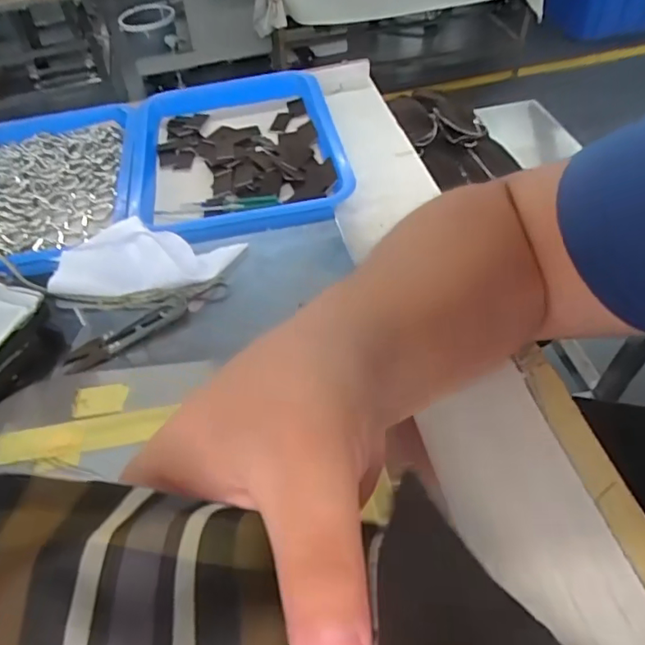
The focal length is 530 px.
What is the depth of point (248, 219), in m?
0.577
